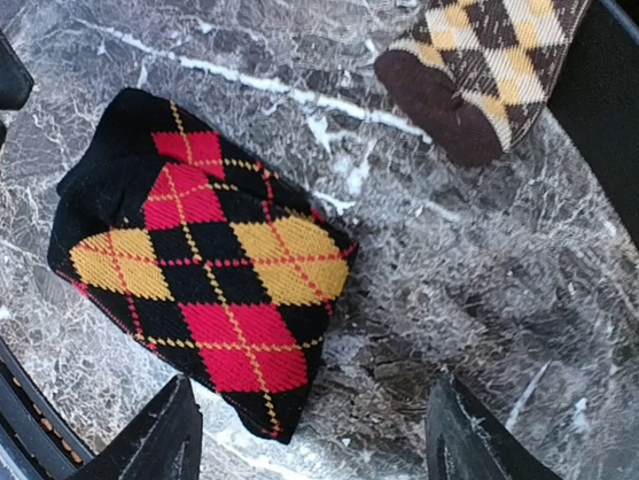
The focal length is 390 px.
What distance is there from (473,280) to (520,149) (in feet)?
0.227

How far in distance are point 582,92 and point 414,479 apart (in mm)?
191

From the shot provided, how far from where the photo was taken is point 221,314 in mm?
139

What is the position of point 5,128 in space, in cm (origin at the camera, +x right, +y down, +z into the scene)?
(-9.2, -3.2, 8.6)

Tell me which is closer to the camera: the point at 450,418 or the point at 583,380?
the point at 450,418

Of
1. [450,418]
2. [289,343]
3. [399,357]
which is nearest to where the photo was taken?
[450,418]

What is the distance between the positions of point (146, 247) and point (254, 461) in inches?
4.18

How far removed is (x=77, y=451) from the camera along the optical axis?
162 millimetres

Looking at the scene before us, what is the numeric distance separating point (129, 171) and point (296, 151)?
0.078m

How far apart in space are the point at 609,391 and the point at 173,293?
208 millimetres

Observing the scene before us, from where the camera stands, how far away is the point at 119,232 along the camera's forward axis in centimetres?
15.0

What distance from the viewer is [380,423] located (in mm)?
158

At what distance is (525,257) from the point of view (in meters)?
0.164

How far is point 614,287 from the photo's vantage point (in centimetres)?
15.8

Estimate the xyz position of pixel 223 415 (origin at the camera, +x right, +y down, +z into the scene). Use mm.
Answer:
(-43, 79, 163)

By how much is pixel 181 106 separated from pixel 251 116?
0.040 m

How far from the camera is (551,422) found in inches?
5.93

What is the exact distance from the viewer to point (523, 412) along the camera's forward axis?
15.3cm

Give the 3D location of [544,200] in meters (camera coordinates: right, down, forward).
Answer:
(0.108, -0.018, 0.167)

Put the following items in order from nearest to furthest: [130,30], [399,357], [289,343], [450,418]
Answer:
1. [450,418]
2. [289,343]
3. [399,357]
4. [130,30]

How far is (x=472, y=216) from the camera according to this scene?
6.65 inches

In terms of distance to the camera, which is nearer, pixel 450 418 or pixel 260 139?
pixel 450 418
